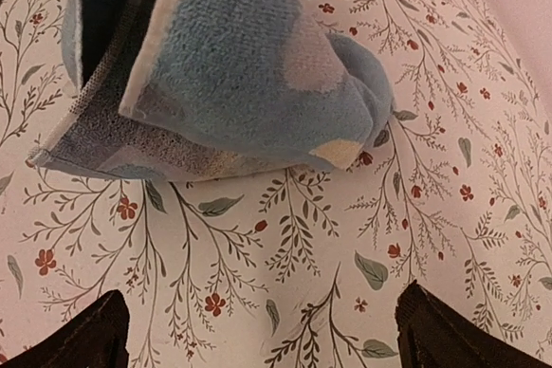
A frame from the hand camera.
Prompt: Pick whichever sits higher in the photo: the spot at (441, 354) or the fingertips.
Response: The fingertips

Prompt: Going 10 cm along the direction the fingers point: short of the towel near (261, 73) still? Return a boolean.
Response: False

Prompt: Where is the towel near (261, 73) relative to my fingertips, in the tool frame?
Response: 0.1 cm to the left / 6.3 cm up / 4.6 cm forward

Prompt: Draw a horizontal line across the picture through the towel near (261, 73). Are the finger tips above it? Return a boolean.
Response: False

